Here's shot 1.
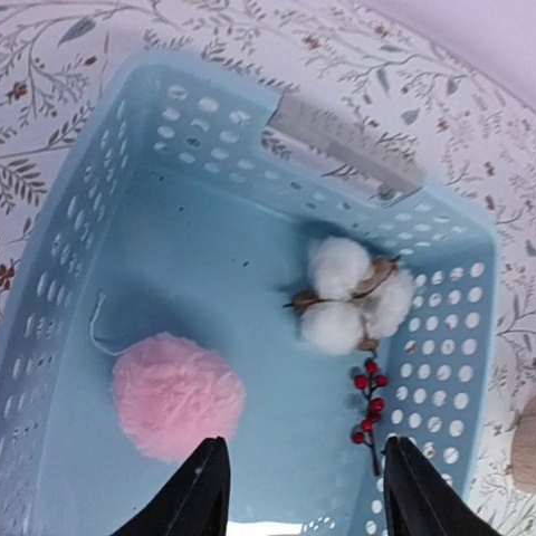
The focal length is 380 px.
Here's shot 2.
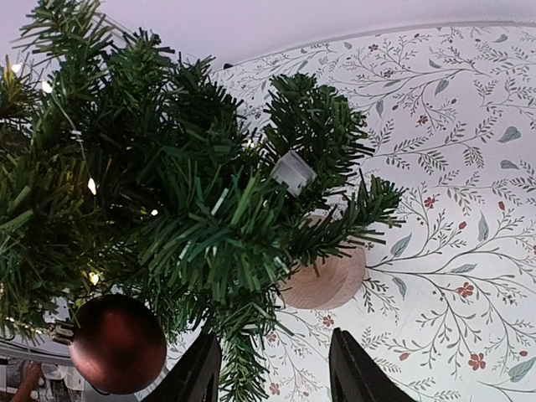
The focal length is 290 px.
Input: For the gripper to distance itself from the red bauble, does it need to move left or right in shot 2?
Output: Right
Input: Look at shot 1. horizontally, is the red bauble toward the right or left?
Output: Right
